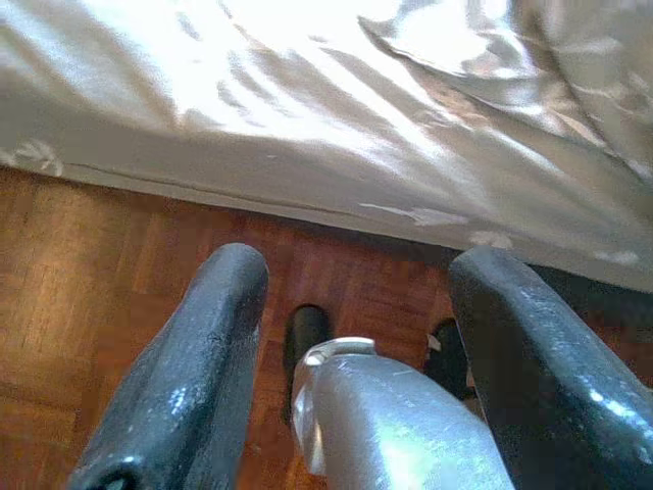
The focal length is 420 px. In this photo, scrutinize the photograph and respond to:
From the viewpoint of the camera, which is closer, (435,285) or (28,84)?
(28,84)

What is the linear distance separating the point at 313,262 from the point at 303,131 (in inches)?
16.95

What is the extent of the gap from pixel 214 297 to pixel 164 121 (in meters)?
0.238

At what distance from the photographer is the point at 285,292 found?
0.684m

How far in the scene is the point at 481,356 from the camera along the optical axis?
87 mm

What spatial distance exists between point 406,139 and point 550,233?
0.143 metres

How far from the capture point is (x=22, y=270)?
65.1 centimetres

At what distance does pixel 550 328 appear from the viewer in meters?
0.066

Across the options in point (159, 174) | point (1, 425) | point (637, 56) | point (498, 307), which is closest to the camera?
point (498, 307)

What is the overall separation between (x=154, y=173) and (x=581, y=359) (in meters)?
0.373

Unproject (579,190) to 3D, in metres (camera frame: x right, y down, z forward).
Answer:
(0.176, -0.040, 0.282)

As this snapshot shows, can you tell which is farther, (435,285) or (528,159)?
(435,285)

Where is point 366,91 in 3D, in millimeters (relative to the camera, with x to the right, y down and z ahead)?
(25, -100, 261)

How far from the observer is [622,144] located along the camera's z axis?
0.255 meters

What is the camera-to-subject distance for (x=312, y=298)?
2.258ft

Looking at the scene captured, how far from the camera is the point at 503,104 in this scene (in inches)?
10.21

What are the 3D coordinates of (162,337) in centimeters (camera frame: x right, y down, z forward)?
(-2.6, 1.4, 6.5)

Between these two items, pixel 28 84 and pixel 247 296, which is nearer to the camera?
pixel 247 296

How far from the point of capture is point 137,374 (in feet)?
0.197

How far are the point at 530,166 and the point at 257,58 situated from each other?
7.63 inches

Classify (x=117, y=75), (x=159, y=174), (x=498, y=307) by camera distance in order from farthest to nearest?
(x=159, y=174) > (x=117, y=75) > (x=498, y=307)

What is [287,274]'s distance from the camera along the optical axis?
2.247 ft

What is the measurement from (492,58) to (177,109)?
20.3 cm
